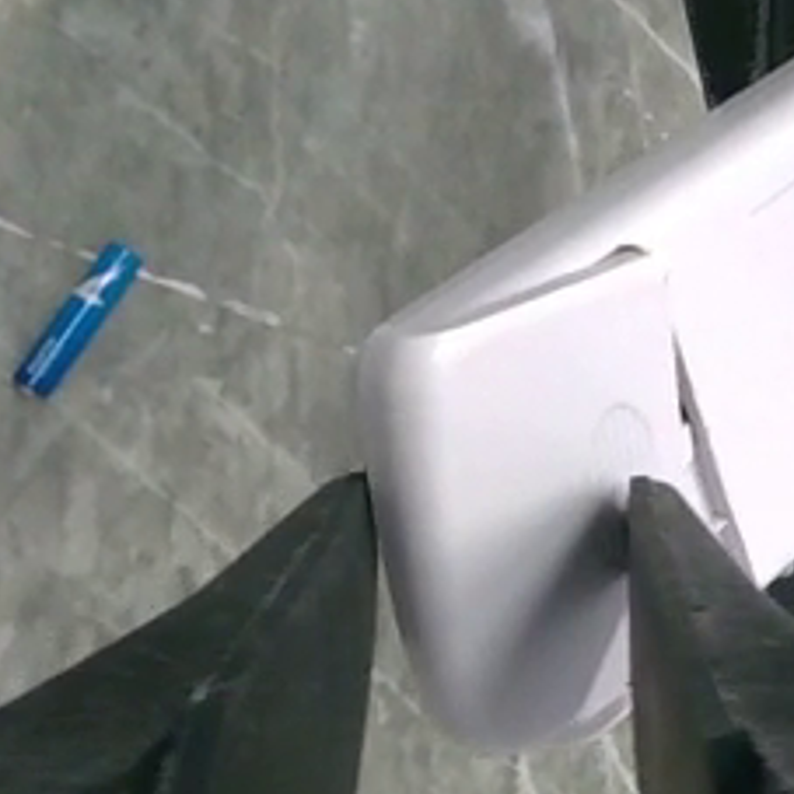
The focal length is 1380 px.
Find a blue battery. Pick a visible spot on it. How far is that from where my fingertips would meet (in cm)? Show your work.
Where the fingertips would meet: pixel (494, 519), depth ≈ 14.9 cm
Blue battery: pixel (117, 267), depth ≈ 34.9 cm
Forward = object depth - fingertip depth = 34.9 - 14.9 = 20.0 cm
Right of the fingertips ≈ -10.3 cm
Down from the fingertips ≈ -3.9 cm
Total distance = √(forward² + right² + down²) = √(20.0² + (-10.3)² + (-3.9)²) = 22.8 cm
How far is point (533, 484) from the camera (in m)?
0.144
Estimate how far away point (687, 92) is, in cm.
45.7
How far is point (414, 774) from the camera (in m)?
0.420
